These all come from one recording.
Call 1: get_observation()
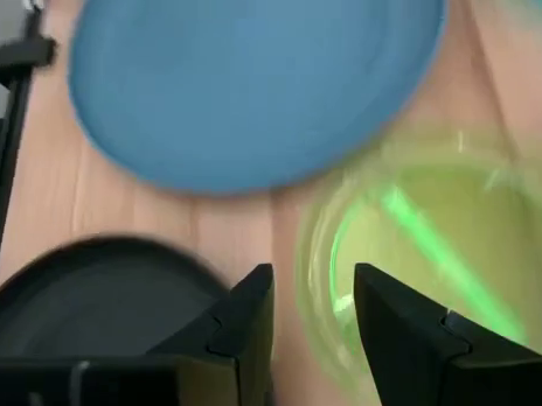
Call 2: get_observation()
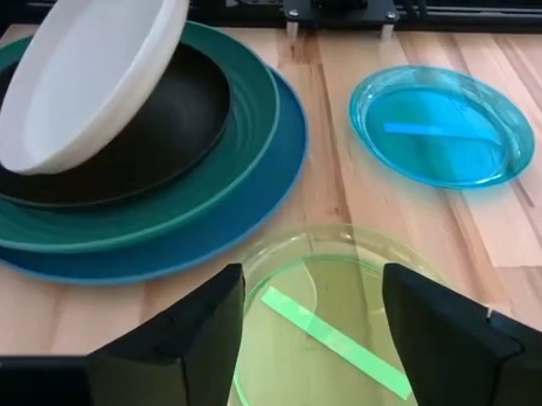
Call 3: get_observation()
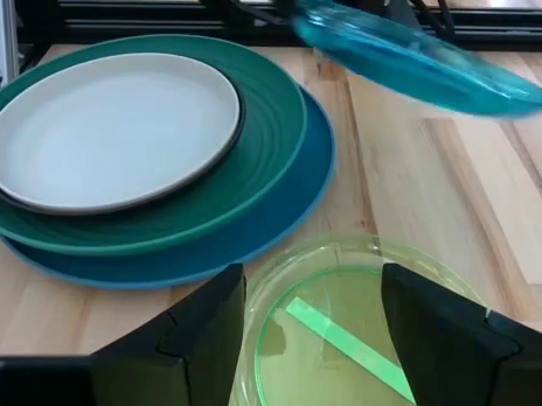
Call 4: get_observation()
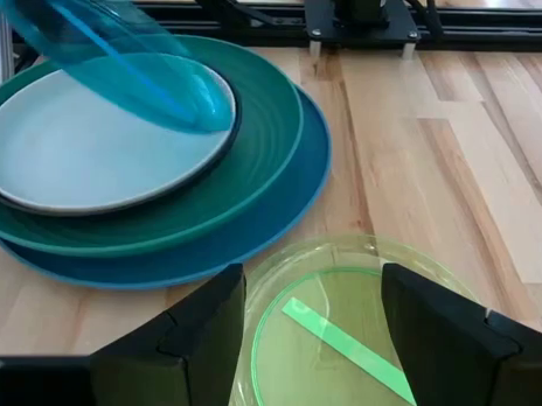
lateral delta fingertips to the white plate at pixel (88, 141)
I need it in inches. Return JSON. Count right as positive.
{"right_in": -6.5}
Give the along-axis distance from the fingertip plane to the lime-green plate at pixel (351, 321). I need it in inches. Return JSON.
{"result_in": 3.6}
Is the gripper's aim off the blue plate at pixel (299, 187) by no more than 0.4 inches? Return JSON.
{"result": false}
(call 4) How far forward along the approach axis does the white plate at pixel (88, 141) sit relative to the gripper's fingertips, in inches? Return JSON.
{"result_in": 7.8}
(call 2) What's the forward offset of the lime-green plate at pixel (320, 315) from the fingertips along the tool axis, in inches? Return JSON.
{"result_in": 3.8}
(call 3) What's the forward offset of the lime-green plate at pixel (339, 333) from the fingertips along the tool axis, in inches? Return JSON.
{"result_in": 3.4}
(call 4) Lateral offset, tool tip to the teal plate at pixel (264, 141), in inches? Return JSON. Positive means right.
{"right_in": -1.0}
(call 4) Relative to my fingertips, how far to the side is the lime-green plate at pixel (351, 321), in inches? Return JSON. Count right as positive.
{"right_in": 1.1}
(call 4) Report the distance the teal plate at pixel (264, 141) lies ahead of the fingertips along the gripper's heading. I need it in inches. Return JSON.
{"result_in": 7.4}
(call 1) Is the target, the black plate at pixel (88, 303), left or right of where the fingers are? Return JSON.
{"result": "left"}
